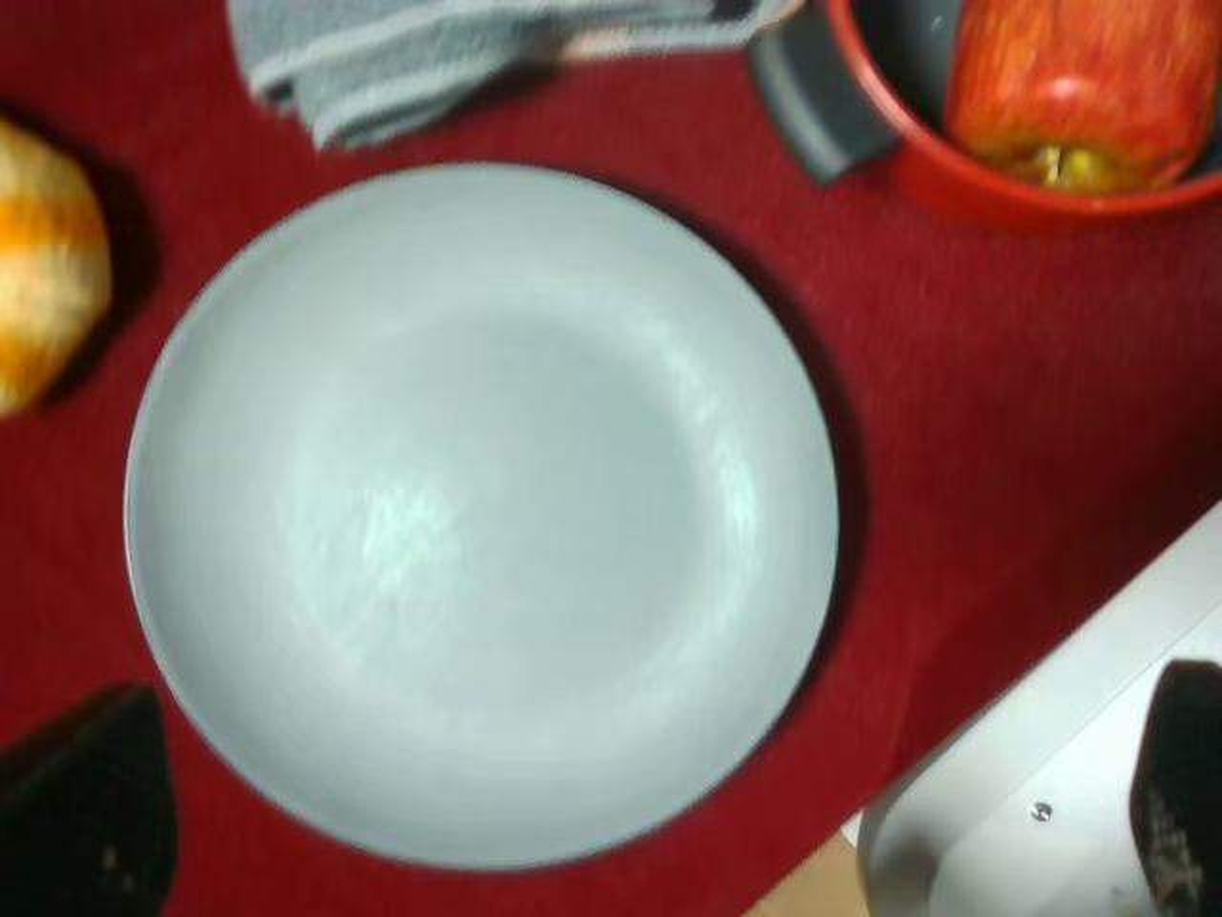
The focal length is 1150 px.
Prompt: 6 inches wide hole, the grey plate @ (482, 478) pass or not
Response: nope

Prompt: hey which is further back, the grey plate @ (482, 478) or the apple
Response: grey plate

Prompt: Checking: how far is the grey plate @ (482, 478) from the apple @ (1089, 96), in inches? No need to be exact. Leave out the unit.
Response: 8

